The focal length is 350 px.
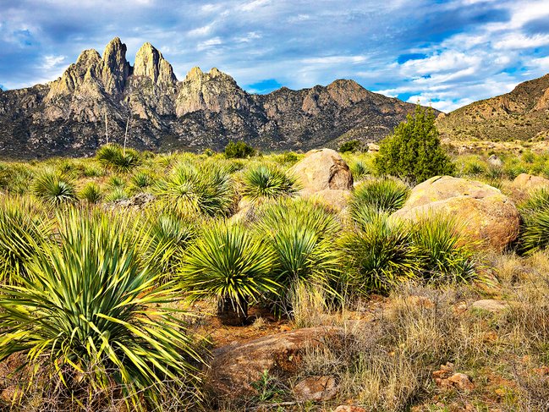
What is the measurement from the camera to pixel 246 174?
1126 cm

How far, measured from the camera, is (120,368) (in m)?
2.59

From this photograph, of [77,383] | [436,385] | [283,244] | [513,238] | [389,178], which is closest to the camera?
[77,383]

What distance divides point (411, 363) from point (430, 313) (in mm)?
1262

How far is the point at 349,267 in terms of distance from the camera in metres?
6.51

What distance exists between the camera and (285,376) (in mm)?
3649

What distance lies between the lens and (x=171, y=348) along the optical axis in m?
2.87

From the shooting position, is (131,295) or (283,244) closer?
(131,295)

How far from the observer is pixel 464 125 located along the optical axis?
70329 millimetres

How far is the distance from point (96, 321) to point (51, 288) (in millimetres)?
431

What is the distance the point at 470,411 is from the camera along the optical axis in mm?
2950

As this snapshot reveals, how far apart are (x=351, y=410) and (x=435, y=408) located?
0.74 metres

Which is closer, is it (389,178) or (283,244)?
(283,244)

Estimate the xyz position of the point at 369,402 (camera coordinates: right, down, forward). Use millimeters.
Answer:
(828, 1718, 3089)

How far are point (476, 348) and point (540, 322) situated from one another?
1.22 m

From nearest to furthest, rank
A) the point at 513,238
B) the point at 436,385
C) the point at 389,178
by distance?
the point at 436,385, the point at 513,238, the point at 389,178

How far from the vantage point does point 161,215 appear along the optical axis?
7290mm

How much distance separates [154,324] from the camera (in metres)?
2.84

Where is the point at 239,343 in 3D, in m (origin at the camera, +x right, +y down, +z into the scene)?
(-0.45, 1.77, 4.54)

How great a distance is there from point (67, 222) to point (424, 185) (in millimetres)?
10340

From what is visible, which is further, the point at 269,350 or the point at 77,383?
the point at 269,350

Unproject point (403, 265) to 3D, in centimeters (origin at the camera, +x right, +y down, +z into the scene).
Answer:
(238, 109, 651)

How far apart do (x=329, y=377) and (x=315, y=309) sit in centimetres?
171
